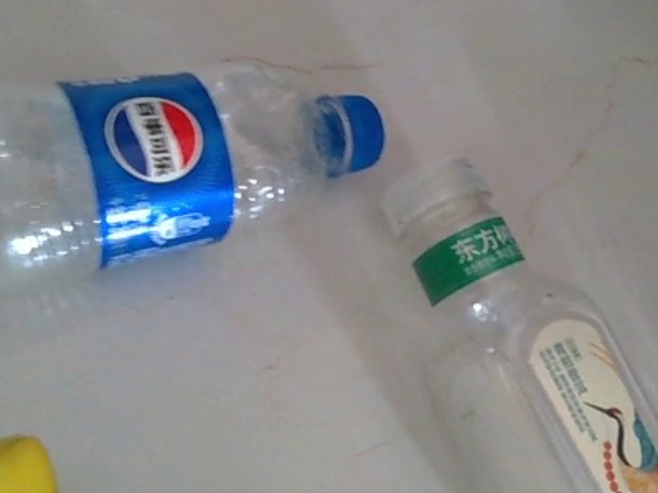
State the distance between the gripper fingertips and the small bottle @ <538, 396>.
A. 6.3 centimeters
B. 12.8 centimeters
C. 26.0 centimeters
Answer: B. 12.8 centimeters
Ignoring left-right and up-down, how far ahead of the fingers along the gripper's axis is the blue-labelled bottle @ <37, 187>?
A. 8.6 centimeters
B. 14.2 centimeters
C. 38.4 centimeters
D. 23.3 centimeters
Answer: A. 8.6 centimeters
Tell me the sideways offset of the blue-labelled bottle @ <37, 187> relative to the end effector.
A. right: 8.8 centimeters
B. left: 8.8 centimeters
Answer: B. left: 8.8 centimeters
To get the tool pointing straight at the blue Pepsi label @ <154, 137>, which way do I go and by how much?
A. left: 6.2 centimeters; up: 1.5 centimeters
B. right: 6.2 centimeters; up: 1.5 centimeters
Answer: A. left: 6.2 centimeters; up: 1.5 centimeters
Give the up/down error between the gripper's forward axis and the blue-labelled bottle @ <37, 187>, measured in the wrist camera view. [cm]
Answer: Up: 0.8 centimeters.
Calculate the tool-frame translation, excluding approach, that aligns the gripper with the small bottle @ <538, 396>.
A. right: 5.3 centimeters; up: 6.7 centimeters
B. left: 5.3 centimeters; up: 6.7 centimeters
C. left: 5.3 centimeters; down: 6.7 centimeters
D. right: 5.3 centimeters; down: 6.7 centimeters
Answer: D. right: 5.3 centimeters; down: 6.7 centimeters
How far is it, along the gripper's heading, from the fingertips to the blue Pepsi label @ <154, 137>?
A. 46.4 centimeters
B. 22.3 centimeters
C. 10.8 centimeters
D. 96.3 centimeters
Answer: C. 10.8 centimeters
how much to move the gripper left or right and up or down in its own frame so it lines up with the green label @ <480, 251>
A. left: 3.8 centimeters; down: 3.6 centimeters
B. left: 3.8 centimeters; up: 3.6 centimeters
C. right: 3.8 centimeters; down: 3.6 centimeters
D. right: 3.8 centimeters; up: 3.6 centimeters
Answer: C. right: 3.8 centimeters; down: 3.6 centimeters
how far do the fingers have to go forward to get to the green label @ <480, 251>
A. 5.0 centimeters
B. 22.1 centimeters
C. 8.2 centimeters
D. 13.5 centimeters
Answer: D. 13.5 centimeters
